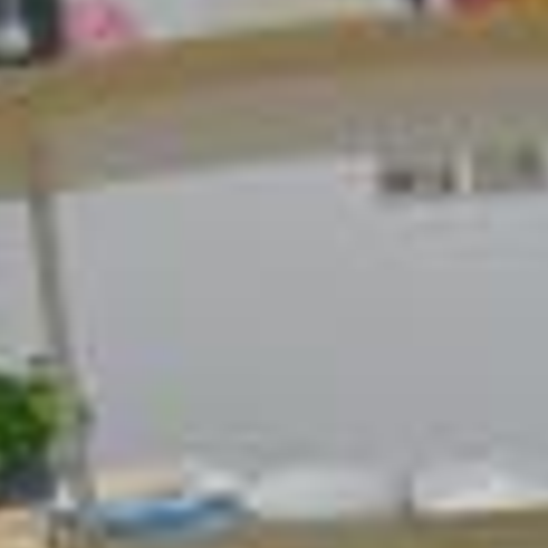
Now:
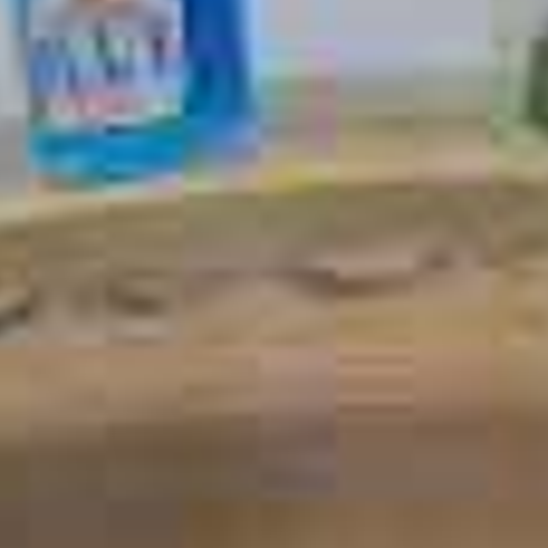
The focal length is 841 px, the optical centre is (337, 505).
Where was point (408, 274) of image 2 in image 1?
out of view
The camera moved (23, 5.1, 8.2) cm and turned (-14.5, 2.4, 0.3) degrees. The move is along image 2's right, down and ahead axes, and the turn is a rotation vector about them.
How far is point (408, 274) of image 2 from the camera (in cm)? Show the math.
Match in image 1: out of view, so can't triangulate
Depth by eye ≈ 55.3 cm
